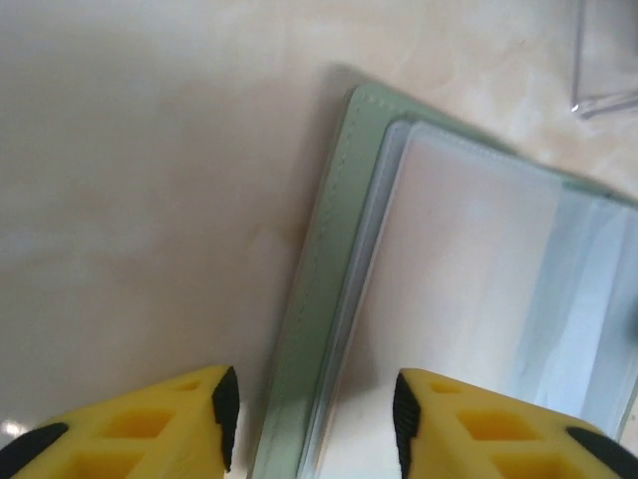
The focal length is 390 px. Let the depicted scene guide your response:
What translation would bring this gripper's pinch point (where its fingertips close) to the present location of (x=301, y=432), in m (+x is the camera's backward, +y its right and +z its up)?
(-0.013, -0.004, -0.018)

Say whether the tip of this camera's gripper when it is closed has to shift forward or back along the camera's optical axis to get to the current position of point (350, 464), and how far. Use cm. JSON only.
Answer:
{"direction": "forward", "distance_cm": 2.1}

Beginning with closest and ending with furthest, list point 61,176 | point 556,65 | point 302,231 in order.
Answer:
1. point 61,176
2. point 302,231
3. point 556,65

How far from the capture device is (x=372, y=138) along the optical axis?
10.2 cm

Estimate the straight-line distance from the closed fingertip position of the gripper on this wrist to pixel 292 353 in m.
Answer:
0.012

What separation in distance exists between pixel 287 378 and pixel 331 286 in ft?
0.087

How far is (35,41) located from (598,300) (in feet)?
0.614

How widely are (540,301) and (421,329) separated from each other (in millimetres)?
51

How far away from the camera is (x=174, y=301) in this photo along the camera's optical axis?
89 millimetres

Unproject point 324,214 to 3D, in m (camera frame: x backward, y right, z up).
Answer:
(-0.100, 0.003, 0.007)

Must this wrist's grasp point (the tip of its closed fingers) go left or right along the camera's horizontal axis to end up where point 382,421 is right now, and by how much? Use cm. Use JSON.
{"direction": "right", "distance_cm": 2.0}

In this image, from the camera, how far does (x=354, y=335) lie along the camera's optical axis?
0.356 ft

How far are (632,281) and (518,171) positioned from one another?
0.260 ft

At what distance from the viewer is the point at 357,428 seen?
11.4 cm

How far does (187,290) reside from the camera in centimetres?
9.0

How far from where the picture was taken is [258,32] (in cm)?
8.7

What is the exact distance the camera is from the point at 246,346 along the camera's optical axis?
0.097 metres

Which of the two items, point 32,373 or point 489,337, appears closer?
point 32,373

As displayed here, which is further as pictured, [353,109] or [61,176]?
[353,109]

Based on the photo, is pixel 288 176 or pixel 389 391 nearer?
pixel 288 176

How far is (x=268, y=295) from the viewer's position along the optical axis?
97 millimetres

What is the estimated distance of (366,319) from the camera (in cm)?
10.9

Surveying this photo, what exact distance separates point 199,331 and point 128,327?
0.051ft

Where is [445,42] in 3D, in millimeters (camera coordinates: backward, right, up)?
(-105, 36, 54)

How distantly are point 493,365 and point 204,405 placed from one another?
10.1 cm

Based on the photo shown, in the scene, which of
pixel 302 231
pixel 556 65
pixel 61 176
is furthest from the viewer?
pixel 556 65

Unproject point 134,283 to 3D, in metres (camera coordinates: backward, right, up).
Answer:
(-0.085, -0.039, -0.009)
